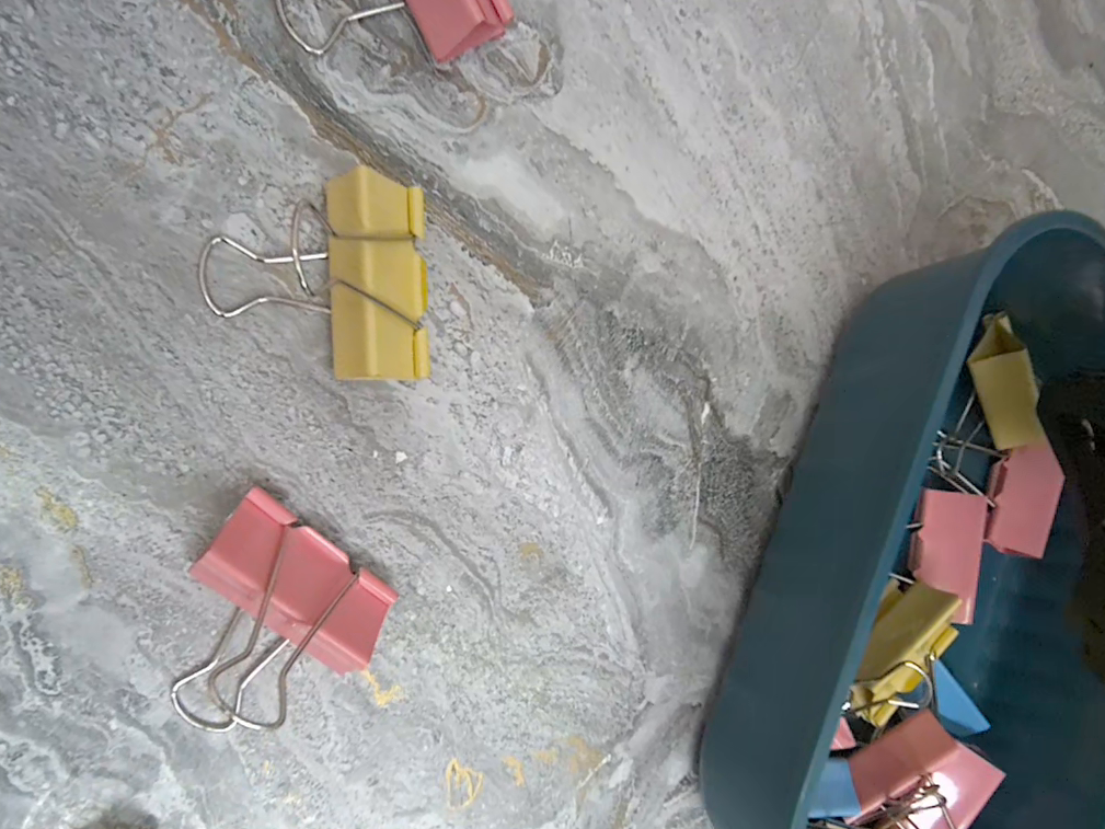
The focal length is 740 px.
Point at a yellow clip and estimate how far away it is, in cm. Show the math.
Position in the image: (371, 207)
Opposite edges: (326, 202), (423, 202)
Span in the image = 423 - 326 = 97 px
True span ~ 2.6 cm
Distance from the camera = focal length * true span / span in the image = 740 * 2.6 / 97 = 19.8 cm
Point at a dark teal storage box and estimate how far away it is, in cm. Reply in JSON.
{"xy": [1094, 317], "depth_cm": 27.6}
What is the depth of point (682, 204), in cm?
24.9
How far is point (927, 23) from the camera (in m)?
0.285
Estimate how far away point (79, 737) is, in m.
0.192
